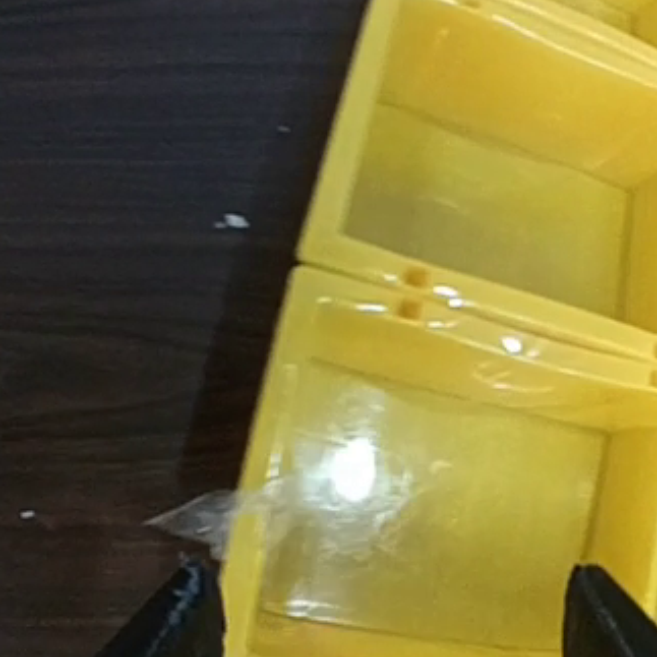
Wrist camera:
How far to the left or right of where the gripper is pointing is the yellow divided tray at <442, 458>?

Right: 2.0cm.

How far must I push the gripper forward so the fingertips line up with the yellow divided tray at <442, 458>?

14.1cm.

